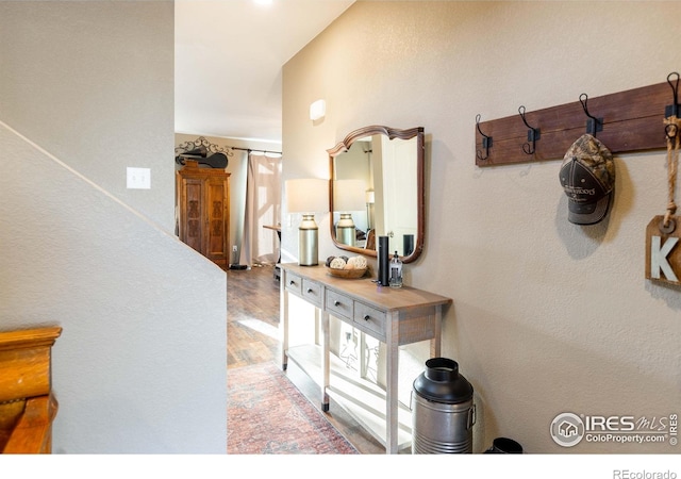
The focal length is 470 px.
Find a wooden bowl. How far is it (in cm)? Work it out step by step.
Position in the image: (347, 273)
Opposite edges: (327, 270), (365, 274)
Apparent size = √((365 - 327)² + (274 - 270)²) = 38 px
Actual size ≈ 27.6 cm
Depth = focal length · actual size / apparent size = 470 · 27.6 / 38 = 341.4 cm
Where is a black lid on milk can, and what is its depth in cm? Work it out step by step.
Position in the image: (443, 382)
Opposite edges: (420, 374), (471, 394)
Apparent size = √((471 - 420)² + (394 - 374)²) = 55 px
Actual size ≈ 28.4 cm
Depth = focal length · actual size / apparent size = 470 · 28.4 / 55 = 242.7 cm
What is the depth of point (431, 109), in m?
2.870
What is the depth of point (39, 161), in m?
1.529
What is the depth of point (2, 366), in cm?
143.2
